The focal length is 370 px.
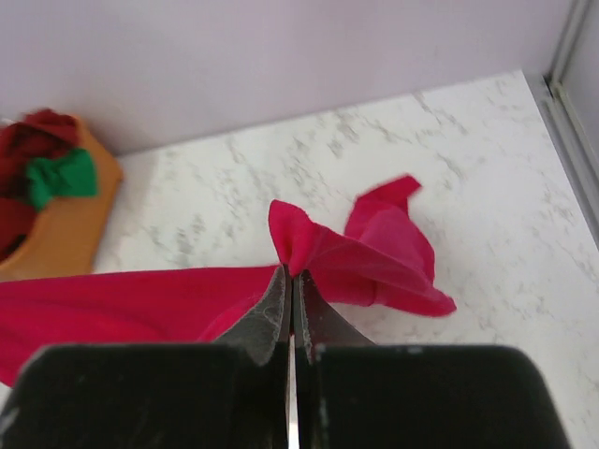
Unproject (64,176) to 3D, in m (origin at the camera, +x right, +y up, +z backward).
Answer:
(-0.443, 0.093, -0.687)

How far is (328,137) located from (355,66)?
5.68 inches

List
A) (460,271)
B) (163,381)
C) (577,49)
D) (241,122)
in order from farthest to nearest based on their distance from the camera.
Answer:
(241,122) > (577,49) > (460,271) > (163,381)

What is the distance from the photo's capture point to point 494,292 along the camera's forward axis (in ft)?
1.711

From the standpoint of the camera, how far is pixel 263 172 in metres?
0.772

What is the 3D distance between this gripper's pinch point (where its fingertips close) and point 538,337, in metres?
0.477

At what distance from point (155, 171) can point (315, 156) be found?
40.3cm

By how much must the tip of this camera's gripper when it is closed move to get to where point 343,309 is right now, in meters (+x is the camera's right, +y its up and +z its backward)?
(0.073, -0.111, -0.429)

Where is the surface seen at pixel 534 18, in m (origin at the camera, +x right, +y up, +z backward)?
(0.400, 0.350, -0.611)

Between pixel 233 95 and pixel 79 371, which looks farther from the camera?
pixel 233 95

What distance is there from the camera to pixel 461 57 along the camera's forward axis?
0.678 m

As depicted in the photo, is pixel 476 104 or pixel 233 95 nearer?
pixel 476 104

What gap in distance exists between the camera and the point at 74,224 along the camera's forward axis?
726mm

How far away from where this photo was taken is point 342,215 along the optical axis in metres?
0.662

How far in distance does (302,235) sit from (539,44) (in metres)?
0.747

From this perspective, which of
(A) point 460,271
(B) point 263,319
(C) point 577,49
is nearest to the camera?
(B) point 263,319

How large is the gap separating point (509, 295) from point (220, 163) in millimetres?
617

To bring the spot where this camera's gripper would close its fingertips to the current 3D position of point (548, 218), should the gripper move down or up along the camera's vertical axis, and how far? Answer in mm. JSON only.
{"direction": "up", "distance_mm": 31}

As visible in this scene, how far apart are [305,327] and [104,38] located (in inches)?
30.70

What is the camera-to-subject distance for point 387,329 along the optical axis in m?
0.542

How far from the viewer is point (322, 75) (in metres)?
0.726

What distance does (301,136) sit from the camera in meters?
0.790

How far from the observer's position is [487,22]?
2.037ft

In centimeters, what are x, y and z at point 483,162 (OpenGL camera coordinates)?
(32.0, 10.9, -62.8)

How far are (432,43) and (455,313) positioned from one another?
0.476 metres

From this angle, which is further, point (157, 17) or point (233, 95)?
point (233, 95)

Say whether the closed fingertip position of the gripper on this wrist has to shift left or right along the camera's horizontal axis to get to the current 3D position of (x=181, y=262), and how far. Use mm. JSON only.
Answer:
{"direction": "left", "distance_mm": 229}
